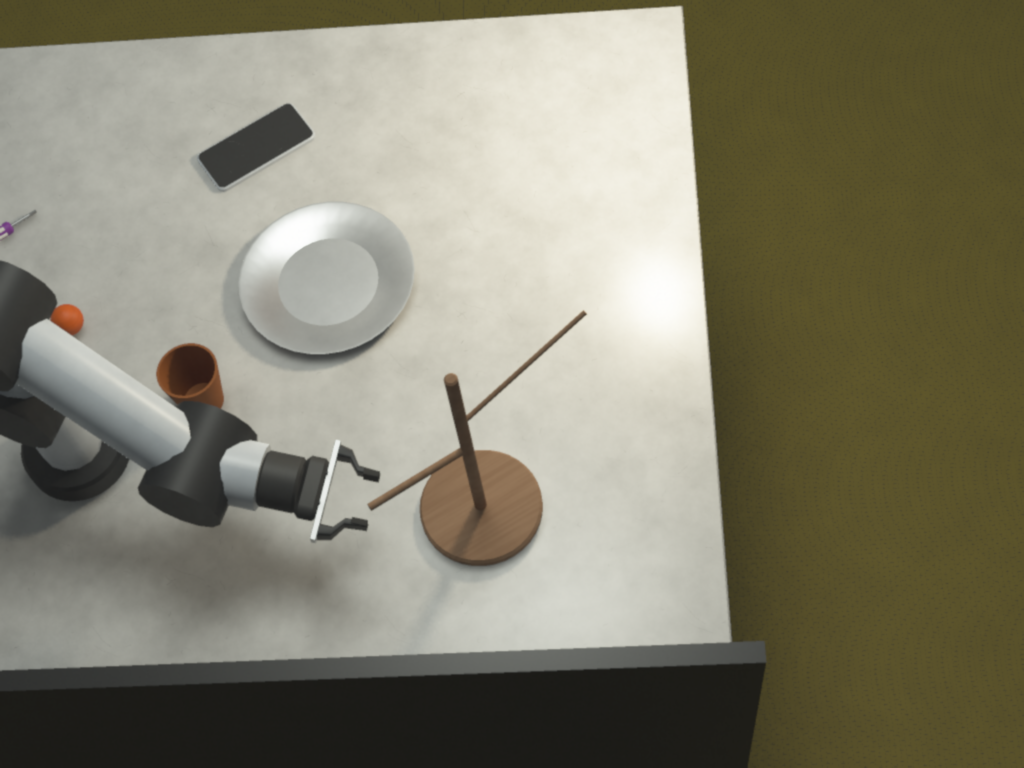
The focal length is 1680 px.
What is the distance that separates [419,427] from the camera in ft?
6.50

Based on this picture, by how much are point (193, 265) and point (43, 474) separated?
332mm

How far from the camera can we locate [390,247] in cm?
208.6

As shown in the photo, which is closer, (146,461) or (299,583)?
(146,461)

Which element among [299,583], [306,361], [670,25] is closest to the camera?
[299,583]

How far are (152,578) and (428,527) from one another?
321 mm

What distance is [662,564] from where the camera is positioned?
1879mm

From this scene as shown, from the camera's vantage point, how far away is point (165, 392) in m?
1.94

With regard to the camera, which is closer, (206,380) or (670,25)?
(206,380)

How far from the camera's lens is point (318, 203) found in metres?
2.12

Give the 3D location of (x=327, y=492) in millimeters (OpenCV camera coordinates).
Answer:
(-196, 115, 1790)

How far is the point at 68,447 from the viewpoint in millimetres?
1908

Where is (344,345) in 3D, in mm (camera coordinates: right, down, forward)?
(-201, -46, 2022)

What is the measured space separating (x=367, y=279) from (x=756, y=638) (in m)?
1.05

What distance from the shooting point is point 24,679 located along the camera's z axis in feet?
5.08

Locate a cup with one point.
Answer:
[190,375]

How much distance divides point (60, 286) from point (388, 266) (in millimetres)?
416

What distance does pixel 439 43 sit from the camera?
2.24 m

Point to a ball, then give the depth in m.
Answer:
(68, 318), 2.046 m
